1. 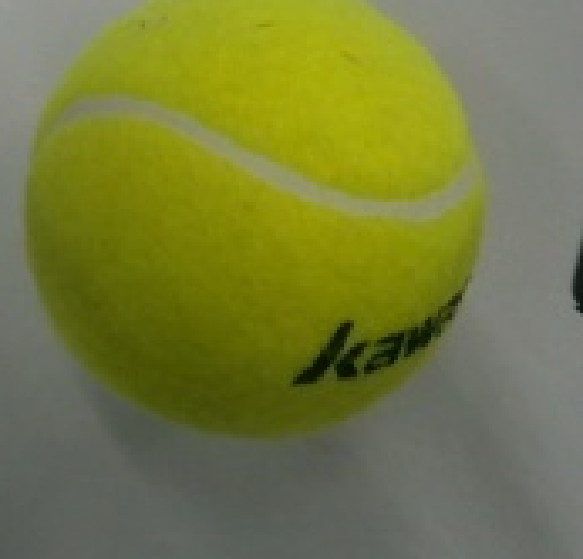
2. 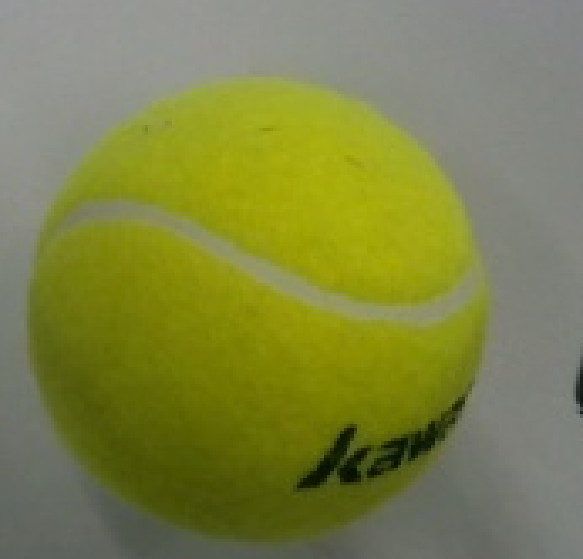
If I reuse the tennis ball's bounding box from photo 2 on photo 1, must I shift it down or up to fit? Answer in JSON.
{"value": "up"}

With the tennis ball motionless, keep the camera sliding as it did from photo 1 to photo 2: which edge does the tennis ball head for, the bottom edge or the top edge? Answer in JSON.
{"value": "the bottom edge"}

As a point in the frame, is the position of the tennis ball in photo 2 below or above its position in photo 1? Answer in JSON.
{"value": "below"}

